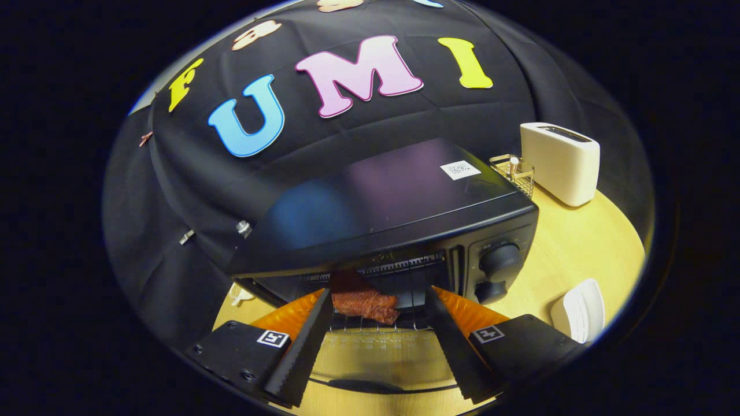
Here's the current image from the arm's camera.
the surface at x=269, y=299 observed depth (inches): 8
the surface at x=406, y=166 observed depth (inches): 9
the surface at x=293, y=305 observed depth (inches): 4
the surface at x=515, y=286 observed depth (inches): 8
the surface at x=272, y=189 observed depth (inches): 26
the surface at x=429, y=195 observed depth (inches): 6
